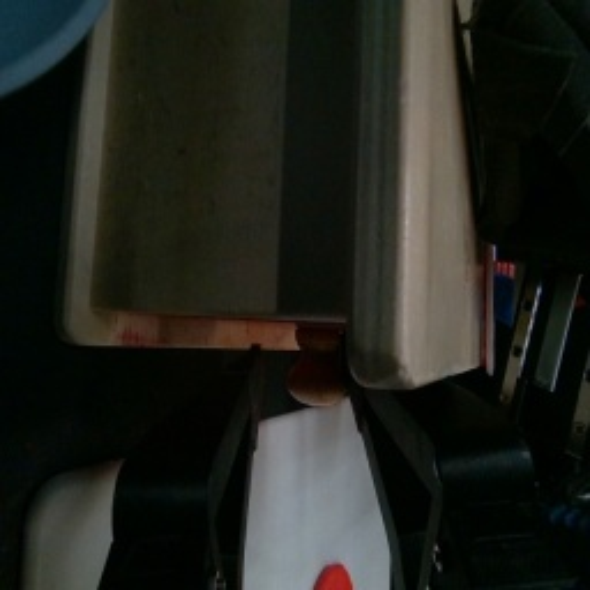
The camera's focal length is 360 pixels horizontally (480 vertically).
[request] What's the range from the camera to pixel x=61, y=480? Give it in cm.
[reply] 11.5 cm
[request] How far is pixel x=61, y=480 to pixel x=42, y=300? Give it in cm.
[reply] 4.4 cm
[request] What's the z-distance of pixel x=63, y=392 from the camera? Give it in cm.
[reply] 11.7 cm
[request] How far from the camera would you say pixel x=1, y=390 is? Give it in cm.
[reply] 10.4 cm
[request] For this image, determine the depth of pixel x=61, y=441. Give it in cm.
[reply] 11.7 cm
